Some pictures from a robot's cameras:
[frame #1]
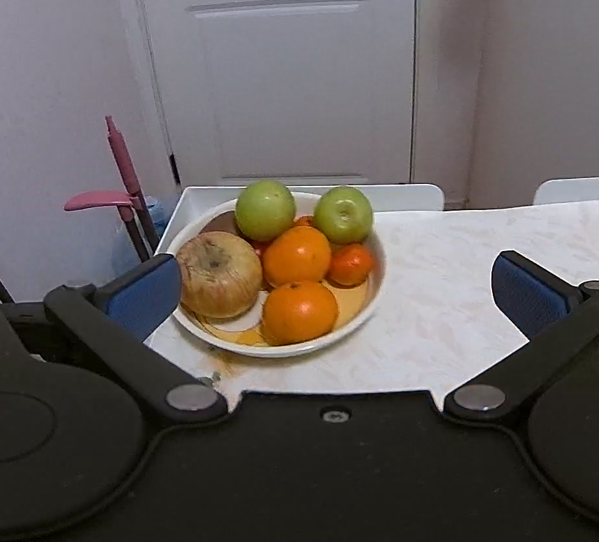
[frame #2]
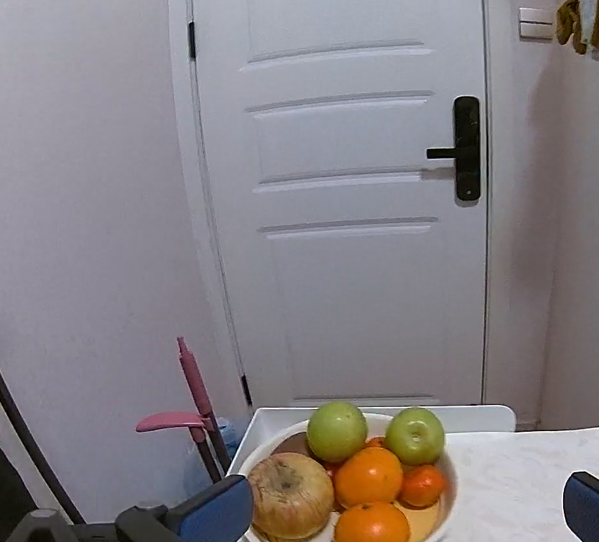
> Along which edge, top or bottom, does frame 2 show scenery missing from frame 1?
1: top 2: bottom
1
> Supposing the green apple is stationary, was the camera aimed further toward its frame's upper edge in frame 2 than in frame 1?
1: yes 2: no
1
